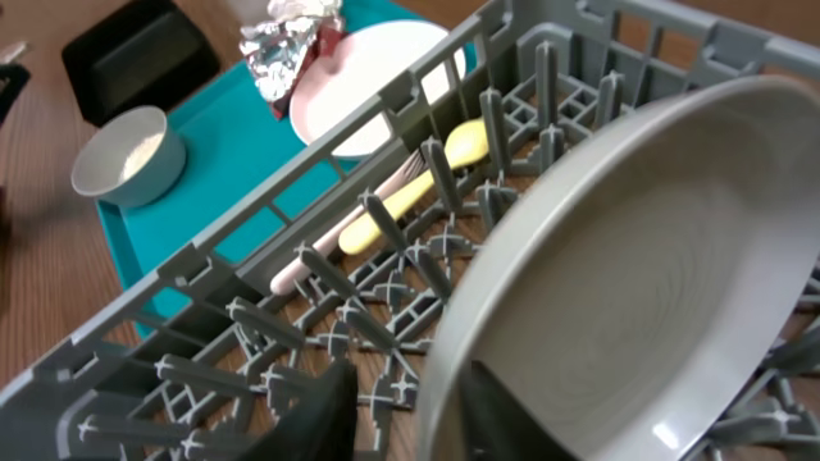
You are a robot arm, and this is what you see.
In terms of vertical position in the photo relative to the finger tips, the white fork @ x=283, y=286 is further up.
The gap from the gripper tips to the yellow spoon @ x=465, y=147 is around 24.5 cm.
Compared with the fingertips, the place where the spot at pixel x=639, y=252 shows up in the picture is higher.
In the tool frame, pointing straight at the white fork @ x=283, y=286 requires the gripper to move down.
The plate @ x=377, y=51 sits 43.6 cm from the gripper's fingertips.
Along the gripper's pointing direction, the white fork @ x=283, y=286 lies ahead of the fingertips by 19.8 cm.
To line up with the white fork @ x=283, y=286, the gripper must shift left.
